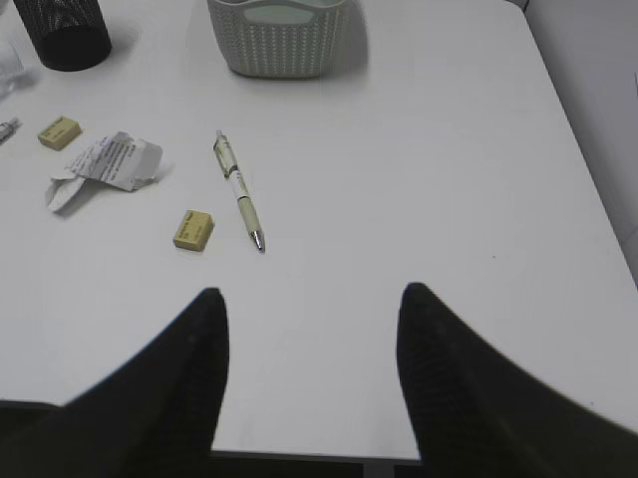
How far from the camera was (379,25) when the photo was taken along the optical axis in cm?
62.0

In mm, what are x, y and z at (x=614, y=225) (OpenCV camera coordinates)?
(266, 4, 447)

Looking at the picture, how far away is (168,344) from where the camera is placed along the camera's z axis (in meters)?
0.089

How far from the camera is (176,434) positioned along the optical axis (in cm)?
7.9

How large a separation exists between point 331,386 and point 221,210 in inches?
7.06

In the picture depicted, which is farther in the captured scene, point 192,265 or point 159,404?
point 192,265

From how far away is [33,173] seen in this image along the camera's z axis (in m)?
0.444

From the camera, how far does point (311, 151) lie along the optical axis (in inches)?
18.76

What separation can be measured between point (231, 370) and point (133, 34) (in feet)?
1.432

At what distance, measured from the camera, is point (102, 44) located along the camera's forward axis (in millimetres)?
540

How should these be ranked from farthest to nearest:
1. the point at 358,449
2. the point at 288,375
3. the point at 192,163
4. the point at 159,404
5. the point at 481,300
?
1. the point at 192,163
2. the point at 481,300
3. the point at 288,375
4. the point at 358,449
5. the point at 159,404

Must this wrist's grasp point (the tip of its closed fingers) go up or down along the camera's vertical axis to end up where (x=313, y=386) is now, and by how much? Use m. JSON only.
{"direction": "down", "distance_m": 0.089}

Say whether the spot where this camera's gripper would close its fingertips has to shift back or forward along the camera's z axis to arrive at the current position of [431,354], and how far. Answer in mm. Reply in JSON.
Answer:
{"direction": "back", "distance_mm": 26}

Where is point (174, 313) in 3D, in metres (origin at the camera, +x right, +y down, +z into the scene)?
(-0.109, 0.069, 0.366)

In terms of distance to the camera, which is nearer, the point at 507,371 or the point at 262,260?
the point at 507,371

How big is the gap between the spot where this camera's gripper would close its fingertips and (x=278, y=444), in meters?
0.226

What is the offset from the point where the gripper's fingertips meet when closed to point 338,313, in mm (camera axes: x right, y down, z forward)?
(15, 45, 250)

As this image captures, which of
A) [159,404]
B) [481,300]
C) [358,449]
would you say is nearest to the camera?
[159,404]

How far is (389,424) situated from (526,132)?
33.5cm

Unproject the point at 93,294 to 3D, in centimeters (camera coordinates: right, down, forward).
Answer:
(-17.2, 5.6, 37.2)

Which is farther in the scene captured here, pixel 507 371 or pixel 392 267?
pixel 392 267

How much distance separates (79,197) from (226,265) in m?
0.150

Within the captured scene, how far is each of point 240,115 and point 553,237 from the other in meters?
0.320

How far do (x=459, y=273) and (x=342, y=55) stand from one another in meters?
0.310

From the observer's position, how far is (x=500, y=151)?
0.489m

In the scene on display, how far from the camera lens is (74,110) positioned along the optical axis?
0.497 m

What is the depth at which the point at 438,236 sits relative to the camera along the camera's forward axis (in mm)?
421
